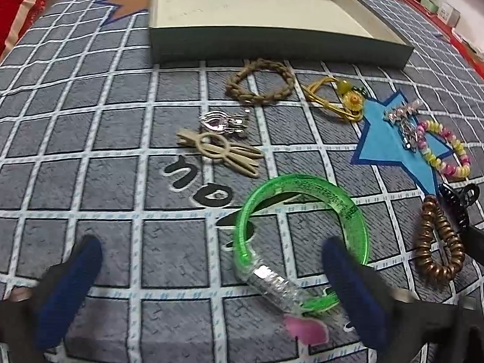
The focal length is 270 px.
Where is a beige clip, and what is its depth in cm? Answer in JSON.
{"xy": [238, 155], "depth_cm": 16.6}
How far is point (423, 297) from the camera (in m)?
0.111
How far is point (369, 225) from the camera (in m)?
0.142
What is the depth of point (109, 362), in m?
0.094
